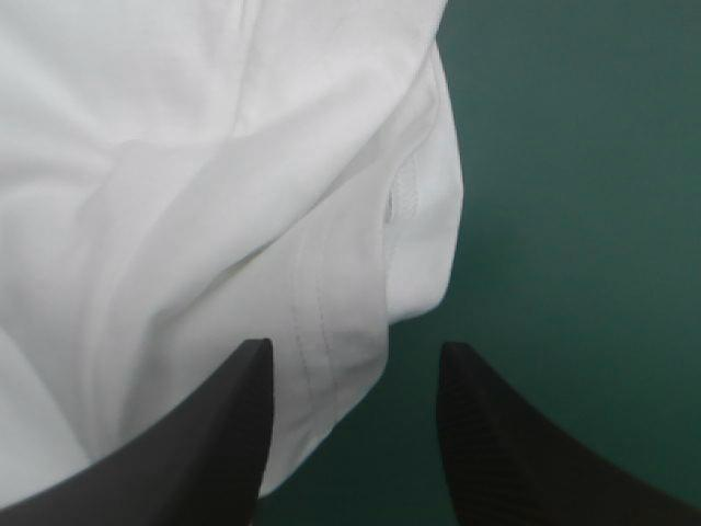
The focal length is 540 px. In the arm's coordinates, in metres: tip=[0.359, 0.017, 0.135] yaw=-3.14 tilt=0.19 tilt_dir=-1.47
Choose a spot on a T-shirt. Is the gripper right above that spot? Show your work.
T-shirt: at (219, 166)
Spot straight below the gripper: (356, 306)
Error right in the picture ≈ -0.044 m
Error up in the picture ≈ 0.045 m
Picture right, in the arm's axes = (cos(yaw), sin(yaw)) = (cos(-3.14), sin(-3.14)) = (-1.000, -0.002)
Picture up, in the arm's axes = (-sin(yaw), cos(yaw)) = (0.002, -1.000)
Move = error right × picture right + error up × picture up = -0.044 × (-1.000, -0.002) + 0.045 × (0.002, -1.000) = (0.044, -0.045) m
New position = tip + move = (0.359, 0.017) + (0.044, -0.045) = (0.403, -0.028) m
Length of the move = √(0.044² + (-0.045)²) = 0.063 m
Lined up (within 0.02 m)? 0.063 ≥ 0.02, so no
